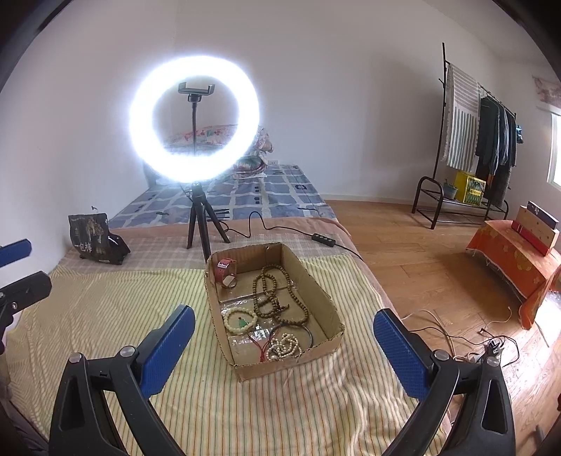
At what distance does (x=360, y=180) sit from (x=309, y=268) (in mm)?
1610

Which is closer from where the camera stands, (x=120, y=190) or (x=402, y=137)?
(x=120, y=190)

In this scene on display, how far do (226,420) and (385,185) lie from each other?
2.10 metres

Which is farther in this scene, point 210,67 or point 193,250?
point 193,250

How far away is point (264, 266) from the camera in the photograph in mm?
488

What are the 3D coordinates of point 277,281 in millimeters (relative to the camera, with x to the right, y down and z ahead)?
(-9, 78, 452)

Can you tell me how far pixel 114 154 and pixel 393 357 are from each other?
1.20 meters

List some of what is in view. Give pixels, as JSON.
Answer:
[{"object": "ring light", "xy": [194, 119]}]

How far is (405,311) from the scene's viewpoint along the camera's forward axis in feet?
2.60

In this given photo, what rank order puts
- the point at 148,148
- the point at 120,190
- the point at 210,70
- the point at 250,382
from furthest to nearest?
the point at 120,190 → the point at 148,148 → the point at 210,70 → the point at 250,382

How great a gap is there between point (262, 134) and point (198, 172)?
89.5 centimetres

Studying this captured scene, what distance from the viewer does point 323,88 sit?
1.37 m

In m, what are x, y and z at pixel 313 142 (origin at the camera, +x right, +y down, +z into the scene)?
(0.257, -0.835, 1.620)

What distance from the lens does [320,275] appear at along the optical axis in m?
0.47

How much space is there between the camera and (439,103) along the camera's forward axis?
1344 millimetres

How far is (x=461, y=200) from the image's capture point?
57.63 inches

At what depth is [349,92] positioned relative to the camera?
1377 mm

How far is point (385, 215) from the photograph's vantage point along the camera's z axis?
1655 millimetres
